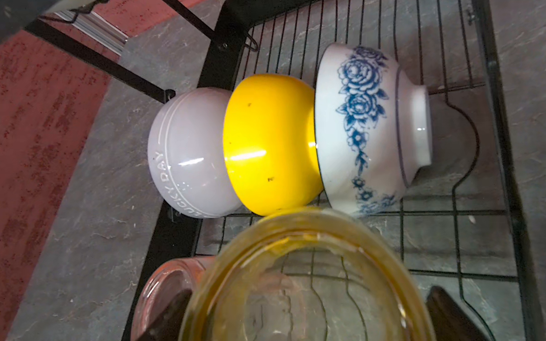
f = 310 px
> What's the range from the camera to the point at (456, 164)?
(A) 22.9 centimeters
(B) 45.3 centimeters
(A) 22.9 centimeters
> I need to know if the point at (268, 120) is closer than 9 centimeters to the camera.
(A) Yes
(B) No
(B) No
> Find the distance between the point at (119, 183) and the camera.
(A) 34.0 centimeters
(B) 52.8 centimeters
(B) 52.8 centimeters
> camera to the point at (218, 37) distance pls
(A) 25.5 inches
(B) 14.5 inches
(B) 14.5 inches
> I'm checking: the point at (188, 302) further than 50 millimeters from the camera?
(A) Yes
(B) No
(A) Yes
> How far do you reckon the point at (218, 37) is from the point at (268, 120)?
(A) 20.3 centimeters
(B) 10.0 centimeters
(A) 20.3 centimeters
